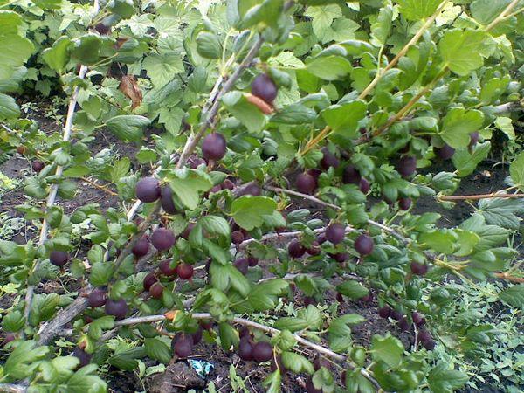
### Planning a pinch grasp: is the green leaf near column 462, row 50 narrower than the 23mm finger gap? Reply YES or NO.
NO

